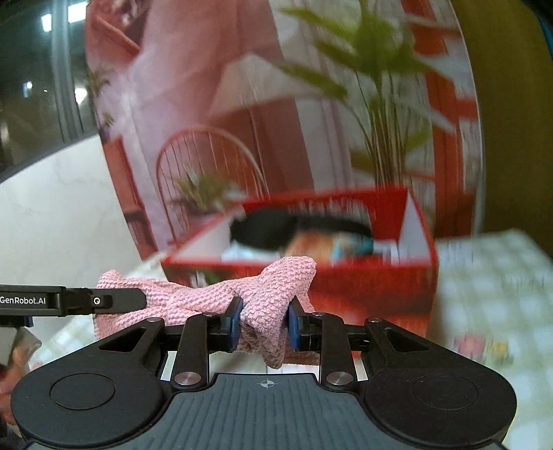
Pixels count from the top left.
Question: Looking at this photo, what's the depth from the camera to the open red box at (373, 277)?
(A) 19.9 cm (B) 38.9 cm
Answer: A

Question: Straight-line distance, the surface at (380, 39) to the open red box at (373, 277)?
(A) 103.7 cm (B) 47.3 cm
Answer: B

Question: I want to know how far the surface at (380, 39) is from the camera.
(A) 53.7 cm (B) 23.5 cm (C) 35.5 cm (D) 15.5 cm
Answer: C

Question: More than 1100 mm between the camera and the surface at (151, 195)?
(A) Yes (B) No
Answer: B

